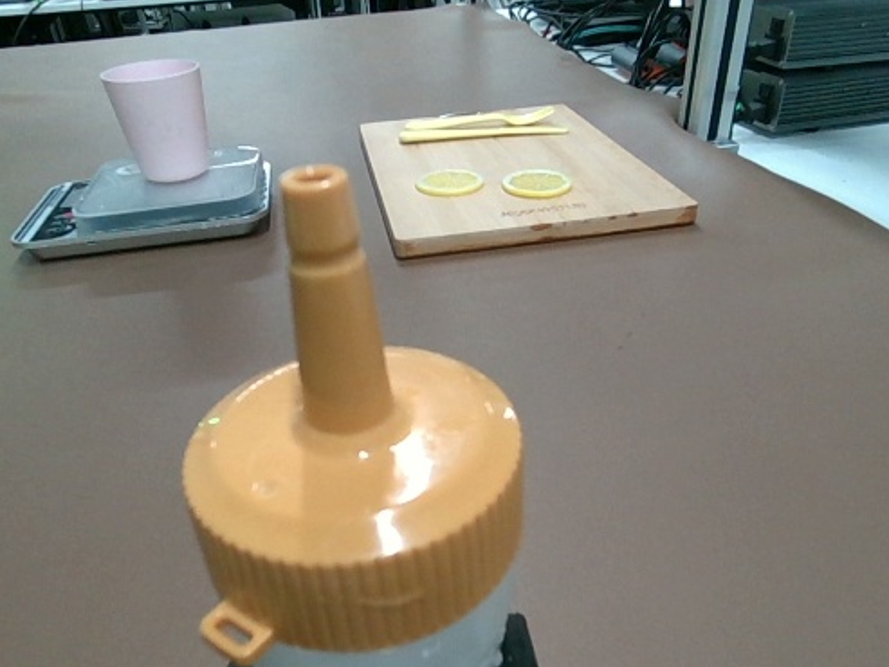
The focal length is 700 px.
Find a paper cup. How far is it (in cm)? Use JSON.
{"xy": [154, 92], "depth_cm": 52.7}
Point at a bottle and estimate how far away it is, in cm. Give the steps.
Location: (354, 478)
Opposite edges: (186, 493), (520, 493)
Apparent size = 520 - 186 = 334 px
True size ~ 4.8 cm
Distance from the camera = focal length * true size / apparent size = 700 * 4.8 / 334 = 10.1 cm
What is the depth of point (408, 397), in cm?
10.8
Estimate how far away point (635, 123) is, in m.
0.779
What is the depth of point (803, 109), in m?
0.743
